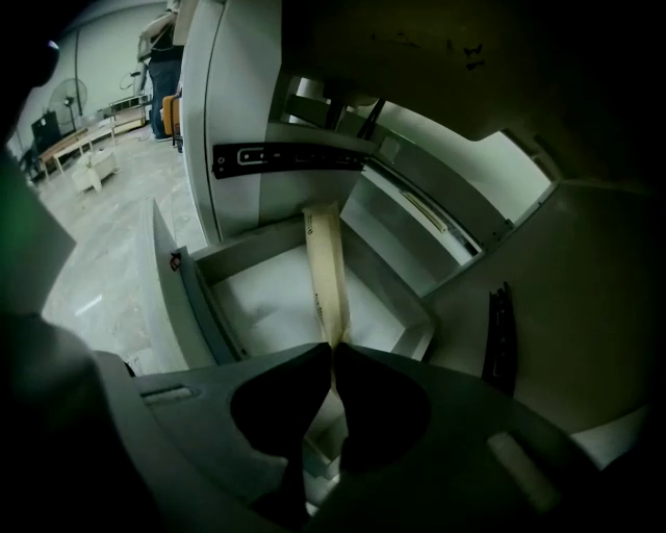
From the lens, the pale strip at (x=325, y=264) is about 5in away.
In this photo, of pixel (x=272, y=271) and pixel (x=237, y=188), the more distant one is pixel (x=272, y=271).
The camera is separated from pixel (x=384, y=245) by 17in.
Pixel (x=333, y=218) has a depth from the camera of 6in.
